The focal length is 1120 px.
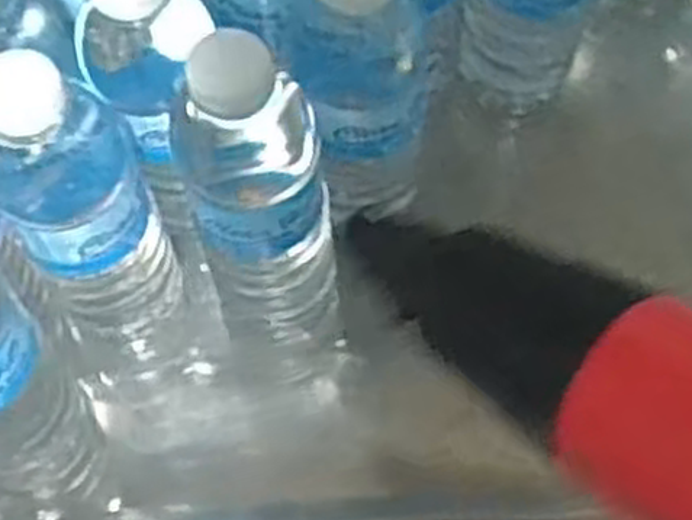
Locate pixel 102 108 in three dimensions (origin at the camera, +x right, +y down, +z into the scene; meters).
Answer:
(-0.100, -0.062, 0.455)

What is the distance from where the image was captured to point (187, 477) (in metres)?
0.603

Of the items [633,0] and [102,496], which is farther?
[633,0]

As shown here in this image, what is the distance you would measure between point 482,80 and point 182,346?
217 millimetres

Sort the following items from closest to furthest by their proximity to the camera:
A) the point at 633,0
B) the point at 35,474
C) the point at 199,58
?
1. the point at 199,58
2. the point at 35,474
3. the point at 633,0

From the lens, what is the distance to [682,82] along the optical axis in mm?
640

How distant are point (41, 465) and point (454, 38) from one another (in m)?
0.304

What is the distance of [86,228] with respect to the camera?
1.483 feet

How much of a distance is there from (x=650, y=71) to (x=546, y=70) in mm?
73

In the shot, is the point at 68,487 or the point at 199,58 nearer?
the point at 199,58

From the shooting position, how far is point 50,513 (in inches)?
21.21

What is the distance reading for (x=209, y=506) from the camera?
0.619 metres

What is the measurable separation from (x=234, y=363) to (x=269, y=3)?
0.635 ft

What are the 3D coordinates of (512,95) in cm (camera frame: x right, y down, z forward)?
(9.1, -9.0, 61.3)

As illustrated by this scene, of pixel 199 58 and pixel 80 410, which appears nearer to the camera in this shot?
pixel 199 58

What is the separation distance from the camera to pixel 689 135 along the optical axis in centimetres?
63.2

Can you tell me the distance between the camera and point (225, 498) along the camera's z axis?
622mm

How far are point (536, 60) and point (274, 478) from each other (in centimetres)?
26.9

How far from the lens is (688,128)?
2.077ft

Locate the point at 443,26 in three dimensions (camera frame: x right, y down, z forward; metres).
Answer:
(0.051, -0.122, 0.582)

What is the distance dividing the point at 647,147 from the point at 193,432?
0.299 metres

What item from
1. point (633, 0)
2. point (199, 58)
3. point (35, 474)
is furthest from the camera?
point (633, 0)

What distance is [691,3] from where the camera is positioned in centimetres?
65.2
